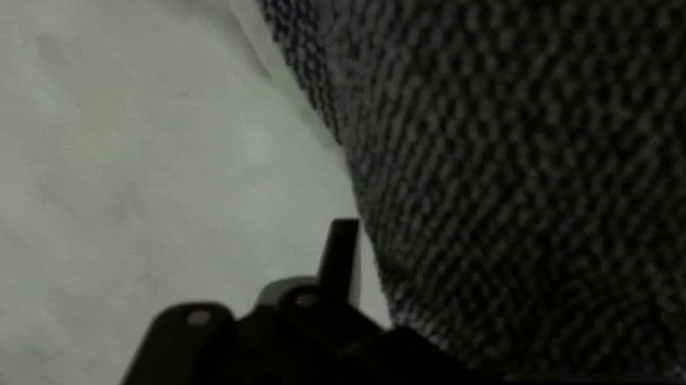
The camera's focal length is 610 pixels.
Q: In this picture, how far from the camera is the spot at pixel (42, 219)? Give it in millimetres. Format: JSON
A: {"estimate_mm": 304}
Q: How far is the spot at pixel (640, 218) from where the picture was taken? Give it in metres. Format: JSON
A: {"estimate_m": 0.107}
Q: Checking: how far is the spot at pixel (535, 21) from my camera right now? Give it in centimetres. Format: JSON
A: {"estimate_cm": 9.5}
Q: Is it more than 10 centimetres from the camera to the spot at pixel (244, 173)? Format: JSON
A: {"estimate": true}
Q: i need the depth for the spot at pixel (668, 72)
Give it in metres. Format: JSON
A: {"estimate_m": 0.094}
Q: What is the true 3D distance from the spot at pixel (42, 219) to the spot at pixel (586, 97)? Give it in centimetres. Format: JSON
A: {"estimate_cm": 27.5}
